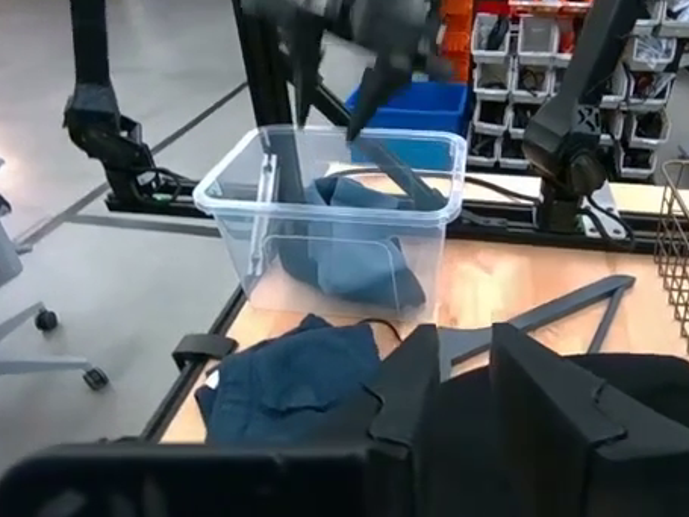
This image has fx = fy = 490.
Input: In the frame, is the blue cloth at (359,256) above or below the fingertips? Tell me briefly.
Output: In the frame, the blue cloth at (359,256) is above the fingertips.
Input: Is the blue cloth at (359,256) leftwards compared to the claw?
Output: Yes.
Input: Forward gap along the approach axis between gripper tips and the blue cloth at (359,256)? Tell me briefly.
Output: Close to 35.8 cm.
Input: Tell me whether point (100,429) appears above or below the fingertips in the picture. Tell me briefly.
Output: In the picture, point (100,429) is below the fingertips.
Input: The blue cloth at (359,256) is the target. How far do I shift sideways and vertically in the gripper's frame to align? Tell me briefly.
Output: It's 6.5 cm to the left and 11.2 cm down.
